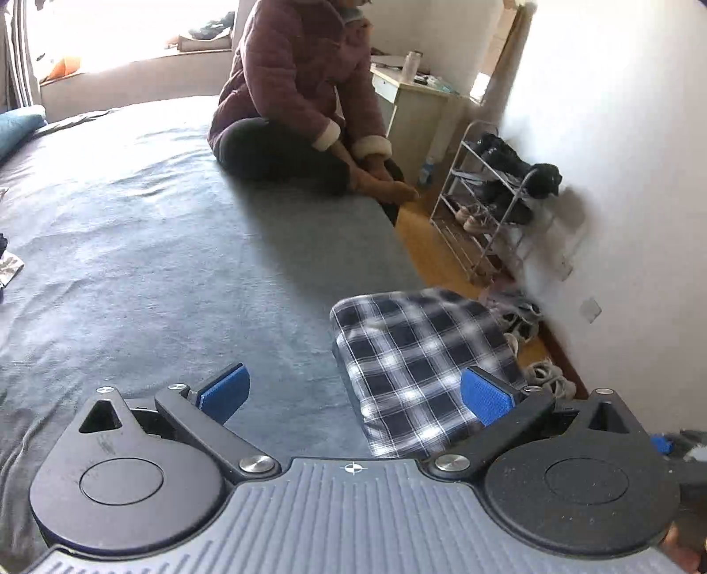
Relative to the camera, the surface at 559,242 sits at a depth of 48.4 inches.
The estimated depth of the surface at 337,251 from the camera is 26.8 inches.
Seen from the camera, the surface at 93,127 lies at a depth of 34.7 inches.
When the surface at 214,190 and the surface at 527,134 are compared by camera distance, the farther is the surface at 527,134.
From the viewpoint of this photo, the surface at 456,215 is 58.4 inches away.
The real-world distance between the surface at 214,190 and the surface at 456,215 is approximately 43.9 inches.
